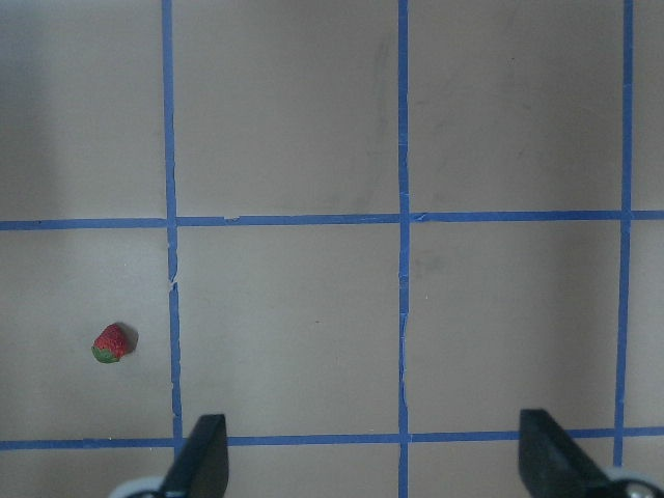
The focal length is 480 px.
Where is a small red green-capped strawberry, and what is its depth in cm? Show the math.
Pixel: (111, 344)
Edges: (101, 335), (121, 357)
Span in the image = √((121 − 101)² + (357 − 335)²) = 30 px
True span ≈ 3.0 cm
Distance = focal length × true span / span in the image = 480 × 3.0 / 30 = 48.0 cm
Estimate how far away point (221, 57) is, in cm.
49.3
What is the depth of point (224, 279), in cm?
50.8
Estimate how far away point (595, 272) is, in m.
0.516
